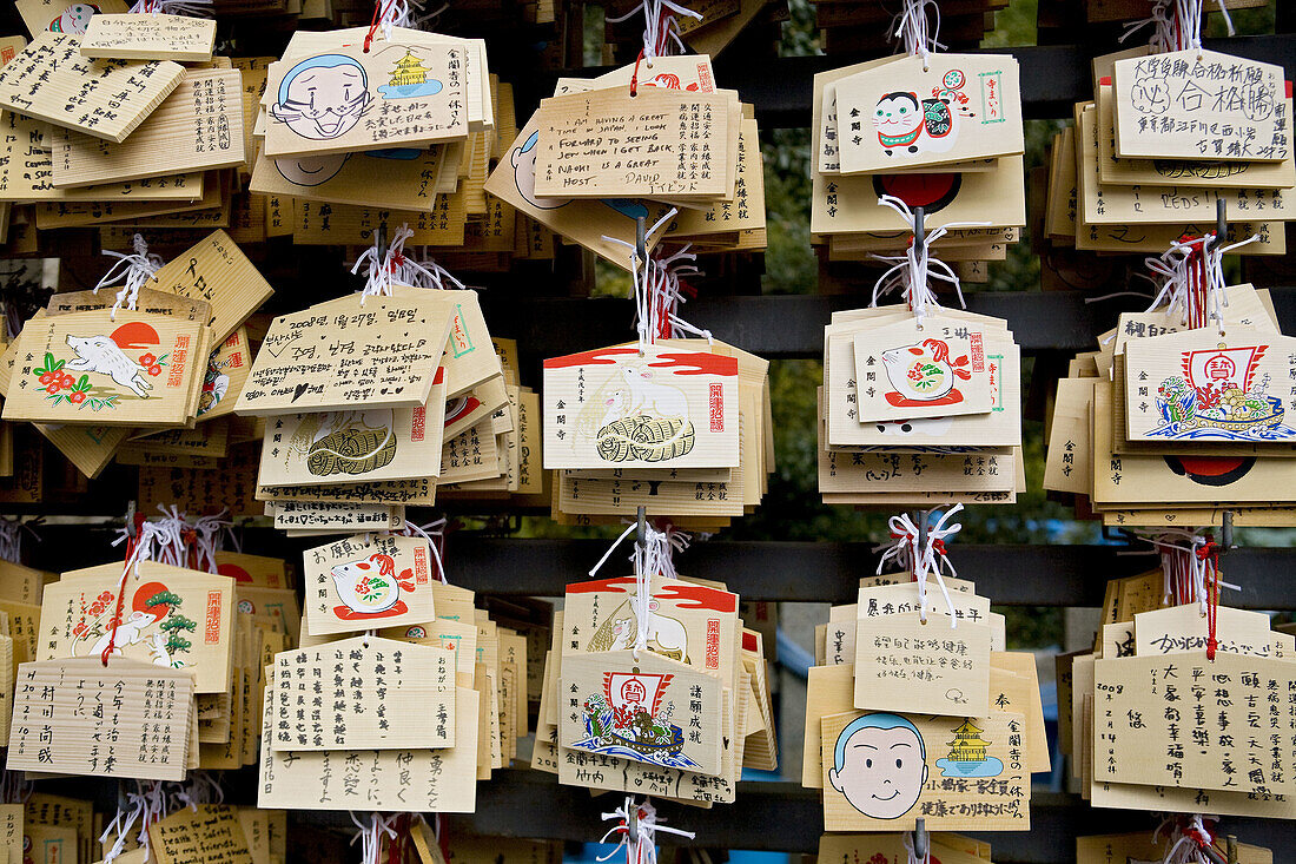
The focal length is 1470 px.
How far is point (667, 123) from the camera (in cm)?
61.9
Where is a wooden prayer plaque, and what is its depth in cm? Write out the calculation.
Pixel: (377, 773)
Edge pixels: (258, 784), (476, 763)
Span in pixels = sqrt((476 - 258)**2 + (784 - 763)**2) = 219 px
True span ~ 9.3 cm
Distance from the camera = focal length * true span / span in pixels = 1470 * 9.3 / 219 = 62.4 cm
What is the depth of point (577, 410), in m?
0.619
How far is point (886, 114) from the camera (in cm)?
62.0
